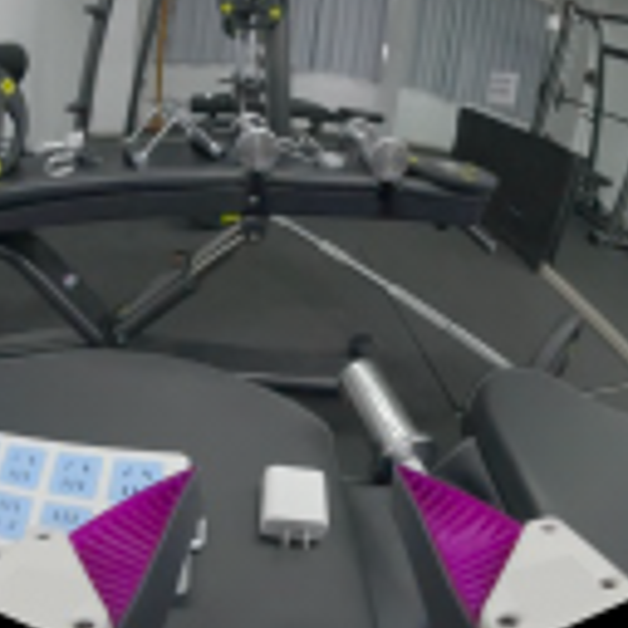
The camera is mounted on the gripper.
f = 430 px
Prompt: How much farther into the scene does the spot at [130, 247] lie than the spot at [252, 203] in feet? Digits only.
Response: 3.1

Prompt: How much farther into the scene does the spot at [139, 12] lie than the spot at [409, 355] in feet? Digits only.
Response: 4.6

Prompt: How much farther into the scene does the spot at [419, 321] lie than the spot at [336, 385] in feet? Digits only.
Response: 1.3

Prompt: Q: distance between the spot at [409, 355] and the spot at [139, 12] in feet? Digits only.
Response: 11.6

